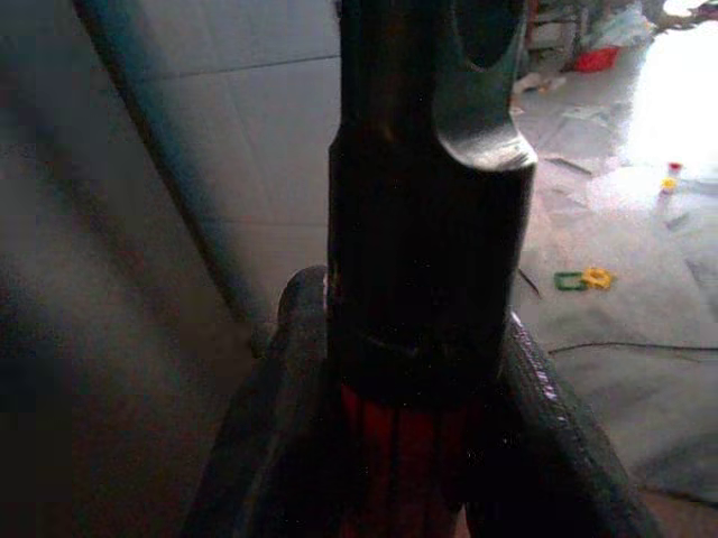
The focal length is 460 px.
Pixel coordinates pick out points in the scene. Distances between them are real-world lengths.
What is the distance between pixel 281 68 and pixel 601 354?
2.921ft

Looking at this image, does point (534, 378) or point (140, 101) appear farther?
point (140, 101)

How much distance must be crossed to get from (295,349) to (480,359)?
26 millimetres

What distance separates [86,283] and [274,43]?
363 mm

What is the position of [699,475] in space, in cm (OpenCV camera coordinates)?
(58.1, 35.1, 79.0)

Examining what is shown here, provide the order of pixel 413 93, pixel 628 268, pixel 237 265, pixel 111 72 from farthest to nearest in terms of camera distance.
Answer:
pixel 628 268 > pixel 237 265 > pixel 111 72 > pixel 413 93

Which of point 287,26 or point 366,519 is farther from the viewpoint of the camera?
point 287,26

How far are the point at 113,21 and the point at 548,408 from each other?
0.73 m

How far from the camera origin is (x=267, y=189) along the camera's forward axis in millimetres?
690

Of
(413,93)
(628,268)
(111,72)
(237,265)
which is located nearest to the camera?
(413,93)

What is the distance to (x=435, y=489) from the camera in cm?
6.7

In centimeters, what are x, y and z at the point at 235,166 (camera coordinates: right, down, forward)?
(-18.9, -15.7, 68.7)

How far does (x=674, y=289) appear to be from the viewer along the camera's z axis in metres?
1.13

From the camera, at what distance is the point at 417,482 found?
6.6cm

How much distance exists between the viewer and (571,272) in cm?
124.9

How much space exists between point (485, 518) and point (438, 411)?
0.059 ft

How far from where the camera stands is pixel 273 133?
61.5 centimetres

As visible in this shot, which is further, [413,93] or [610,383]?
[610,383]

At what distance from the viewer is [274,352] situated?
6.9cm

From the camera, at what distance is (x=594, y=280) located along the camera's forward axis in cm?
120.6

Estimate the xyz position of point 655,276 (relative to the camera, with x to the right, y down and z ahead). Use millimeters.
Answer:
(760, 13, 1179)

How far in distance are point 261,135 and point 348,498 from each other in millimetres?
613

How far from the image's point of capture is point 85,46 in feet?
1.78
